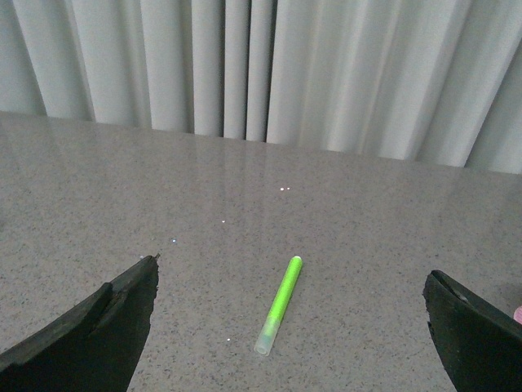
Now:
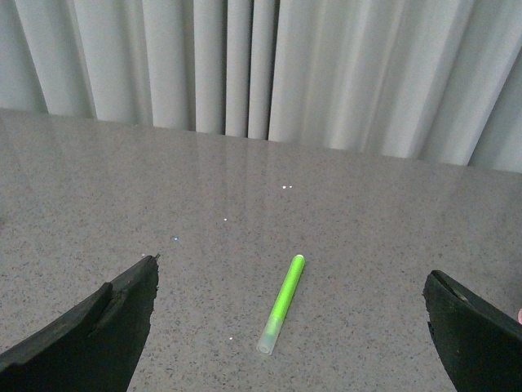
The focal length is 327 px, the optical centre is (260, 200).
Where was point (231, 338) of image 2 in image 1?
[228, 339]
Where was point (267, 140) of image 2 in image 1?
[265, 142]
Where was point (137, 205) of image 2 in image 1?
[135, 207]
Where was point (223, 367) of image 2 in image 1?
[221, 368]
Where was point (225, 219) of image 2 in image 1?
[223, 221]
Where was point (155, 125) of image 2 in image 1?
[154, 127]
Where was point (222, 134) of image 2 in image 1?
[220, 136]
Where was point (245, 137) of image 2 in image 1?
[243, 139]
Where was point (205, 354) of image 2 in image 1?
[203, 355]
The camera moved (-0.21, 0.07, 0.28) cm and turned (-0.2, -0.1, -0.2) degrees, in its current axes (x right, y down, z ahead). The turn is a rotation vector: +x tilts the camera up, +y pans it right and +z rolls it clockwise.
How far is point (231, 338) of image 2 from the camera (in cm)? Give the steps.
In image 1: (228, 339)
Lens distortion: small
Corrected for the turn = (228, 339) rotated by (0.2, 0.1, 0.2) degrees = (228, 338)
Disparity in x = 228 - 231 = -3 px, too small to triangulate
Estimated depth ≈ 31.4 cm
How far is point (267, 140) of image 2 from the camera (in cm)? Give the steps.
In image 1: (265, 142)
Lens distortion: small
Corrected for the turn = (265, 142) rotated by (0.2, 0.1, 0.2) degrees = (266, 141)
Disparity in x = 266 - 267 = -1 px, too small to triangulate
Estimated depth ≈ 74.5 cm
